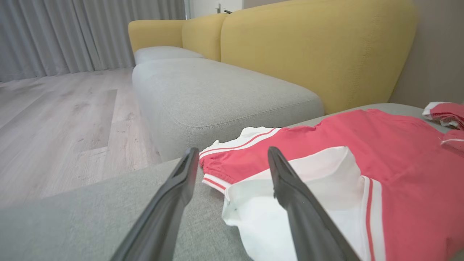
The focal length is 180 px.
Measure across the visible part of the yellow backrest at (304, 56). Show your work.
True size: about 110.6 cm
Opposite edges: (220, 56), (406, 56)
Size in the image = 406 - 220 = 186 px
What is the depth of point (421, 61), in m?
0.62
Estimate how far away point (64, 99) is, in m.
1.56
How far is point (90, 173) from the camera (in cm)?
74.8
